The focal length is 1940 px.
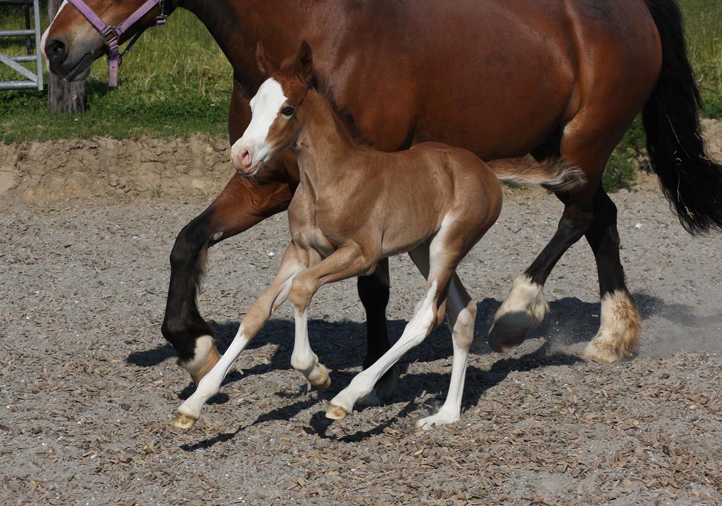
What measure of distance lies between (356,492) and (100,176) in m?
10.6

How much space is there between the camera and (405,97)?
27.3ft

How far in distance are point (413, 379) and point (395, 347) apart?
1.93 metres

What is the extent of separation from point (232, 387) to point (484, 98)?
5.77ft

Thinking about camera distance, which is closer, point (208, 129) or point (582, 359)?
point (582, 359)

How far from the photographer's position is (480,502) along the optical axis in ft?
21.5

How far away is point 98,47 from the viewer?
26.2ft

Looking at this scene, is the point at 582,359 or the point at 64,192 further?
the point at 64,192

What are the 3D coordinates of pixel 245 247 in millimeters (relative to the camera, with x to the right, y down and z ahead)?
(-850, -39, 14258)

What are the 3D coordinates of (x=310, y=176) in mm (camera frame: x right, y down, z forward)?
(-193, -291, 7348)

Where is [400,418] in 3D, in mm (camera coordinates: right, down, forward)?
(171, 709, 8336)

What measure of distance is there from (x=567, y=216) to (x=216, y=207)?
8.02 ft

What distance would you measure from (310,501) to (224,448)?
93cm

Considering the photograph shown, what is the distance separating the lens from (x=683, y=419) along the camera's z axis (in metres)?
7.81

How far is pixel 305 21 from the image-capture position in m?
8.08

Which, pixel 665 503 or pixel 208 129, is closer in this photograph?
pixel 665 503

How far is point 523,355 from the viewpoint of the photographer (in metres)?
10.7

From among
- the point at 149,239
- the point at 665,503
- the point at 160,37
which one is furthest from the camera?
the point at 160,37

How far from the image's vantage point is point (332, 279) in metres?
7.25

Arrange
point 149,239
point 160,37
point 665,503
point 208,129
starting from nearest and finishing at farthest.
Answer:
1. point 665,503
2. point 149,239
3. point 208,129
4. point 160,37

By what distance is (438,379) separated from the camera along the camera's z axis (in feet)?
30.7

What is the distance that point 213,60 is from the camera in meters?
21.8

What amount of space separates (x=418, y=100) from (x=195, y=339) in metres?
1.42
